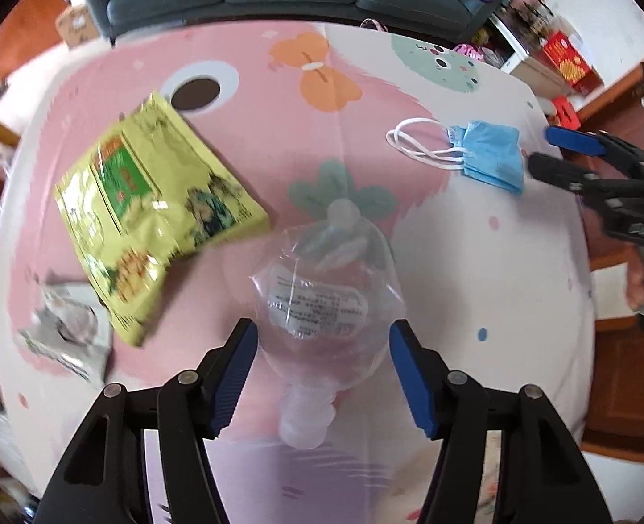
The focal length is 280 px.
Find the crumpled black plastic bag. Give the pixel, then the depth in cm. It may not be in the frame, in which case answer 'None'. None
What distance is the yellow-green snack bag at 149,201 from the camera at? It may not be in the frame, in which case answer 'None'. 12.1 centimeters
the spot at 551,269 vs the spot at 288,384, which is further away The spot at 551,269
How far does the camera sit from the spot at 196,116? 16.5 centimeters
